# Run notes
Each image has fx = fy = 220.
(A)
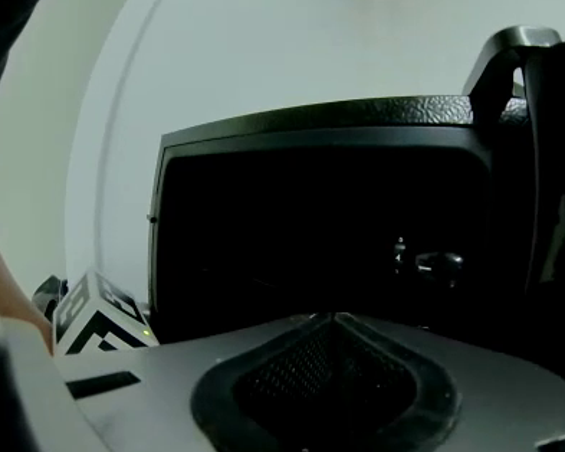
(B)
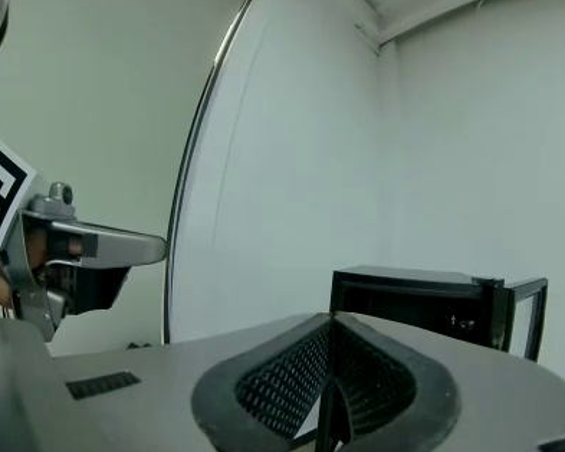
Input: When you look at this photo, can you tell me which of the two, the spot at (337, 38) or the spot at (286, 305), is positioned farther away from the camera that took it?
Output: The spot at (337, 38)
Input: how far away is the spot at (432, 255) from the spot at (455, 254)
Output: 12.7 centimeters
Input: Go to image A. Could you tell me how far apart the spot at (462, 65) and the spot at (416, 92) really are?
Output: 21.8 centimeters
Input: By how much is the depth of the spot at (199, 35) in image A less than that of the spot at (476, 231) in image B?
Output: 20.3 centimeters
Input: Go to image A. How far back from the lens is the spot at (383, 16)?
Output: 77.7 centimeters
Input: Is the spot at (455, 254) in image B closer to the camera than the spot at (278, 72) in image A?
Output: No
